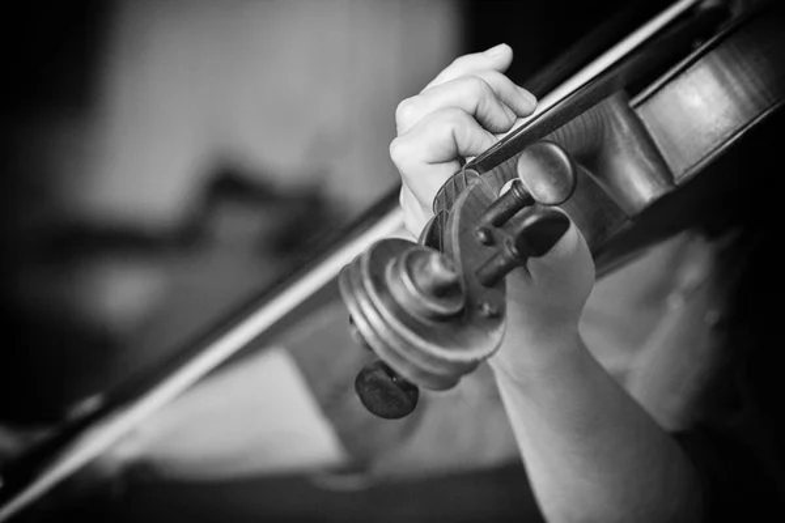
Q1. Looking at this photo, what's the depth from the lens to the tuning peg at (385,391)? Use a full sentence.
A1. In this image, the depth of the tuning peg at (385,391) is roughly 32.3 cm.

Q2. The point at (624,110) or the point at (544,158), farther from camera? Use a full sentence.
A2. Comparing the point at (624,110) with the point at (544,158), the object at greater depth is the point at (624,110).

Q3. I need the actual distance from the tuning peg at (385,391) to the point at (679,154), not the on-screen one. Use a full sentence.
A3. distance from the tuning peg at (385,391) to the point at (679,154) is roughly 23.2 cm

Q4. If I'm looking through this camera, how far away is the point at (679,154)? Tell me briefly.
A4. The camera depth at the point at (679,154) is 47.1 cm.

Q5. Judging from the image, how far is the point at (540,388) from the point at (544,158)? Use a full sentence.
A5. Measured in 3D, the distance from the point at (540,388) to the point at (544,158) is 19.0 cm.

